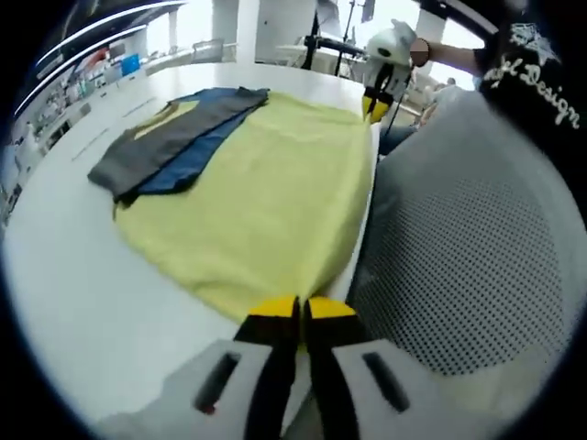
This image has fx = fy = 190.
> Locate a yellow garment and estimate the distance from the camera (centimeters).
[266, 197], 18.2 centimeters
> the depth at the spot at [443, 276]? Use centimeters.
9.3 centimeters
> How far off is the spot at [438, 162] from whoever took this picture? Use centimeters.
13.7 centimeters
